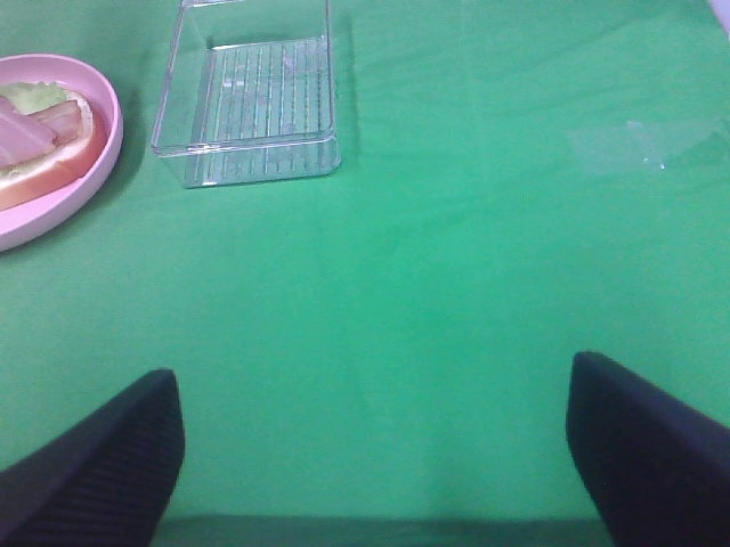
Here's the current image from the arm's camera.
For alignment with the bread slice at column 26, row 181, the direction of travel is left.
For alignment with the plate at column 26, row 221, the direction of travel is left.
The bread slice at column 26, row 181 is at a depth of 43 centimeters.
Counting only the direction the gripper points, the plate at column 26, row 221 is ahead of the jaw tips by 28 centimeters.
